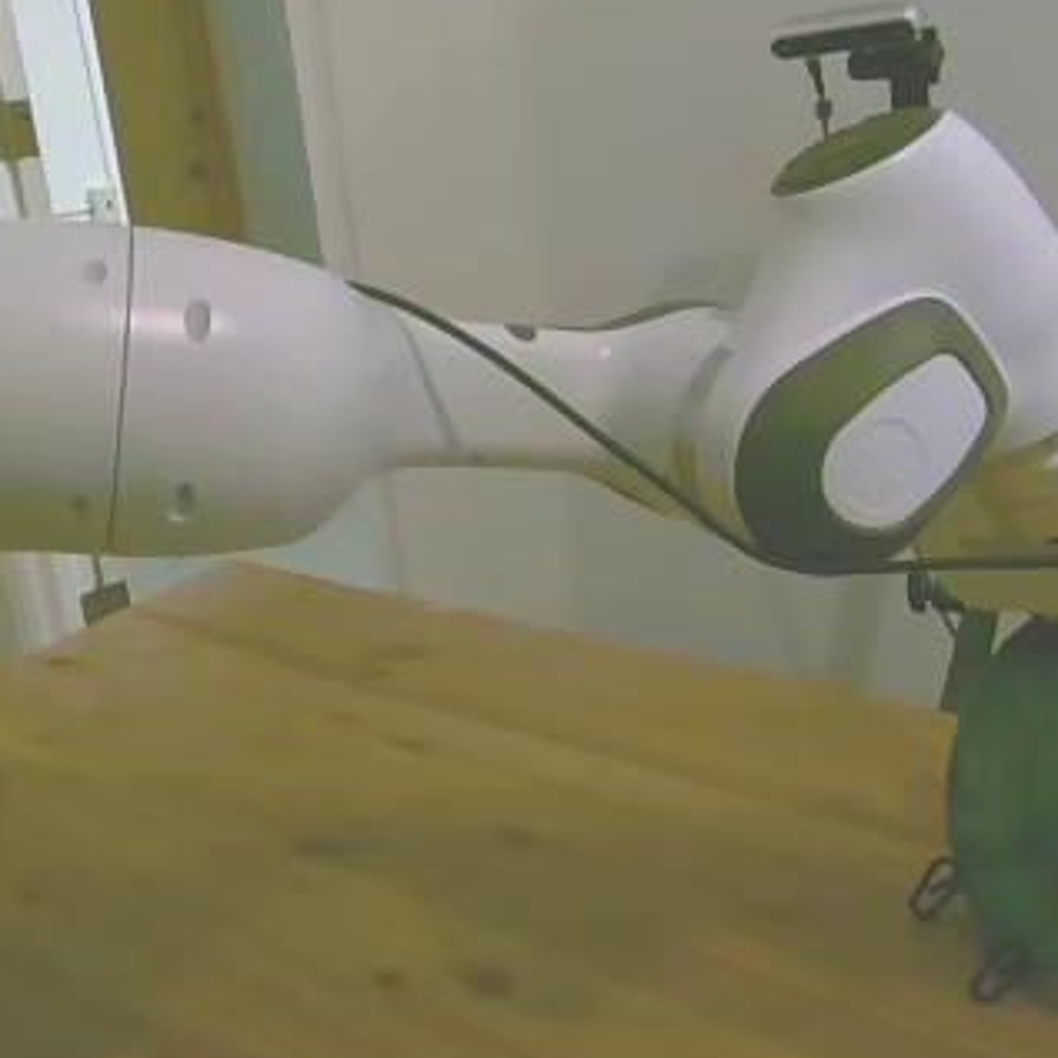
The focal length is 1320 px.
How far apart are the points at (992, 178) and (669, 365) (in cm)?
13.7
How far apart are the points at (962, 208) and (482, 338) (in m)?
0.189
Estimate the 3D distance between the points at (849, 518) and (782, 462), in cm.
3.2
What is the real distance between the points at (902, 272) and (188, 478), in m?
0.263
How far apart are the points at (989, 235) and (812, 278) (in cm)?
6.5
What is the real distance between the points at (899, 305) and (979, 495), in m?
0.111
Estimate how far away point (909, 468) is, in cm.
46.3
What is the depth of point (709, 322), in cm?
54.8
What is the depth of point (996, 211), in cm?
47.6
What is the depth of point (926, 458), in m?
0.464
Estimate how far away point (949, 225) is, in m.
0.472
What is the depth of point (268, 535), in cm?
42.6
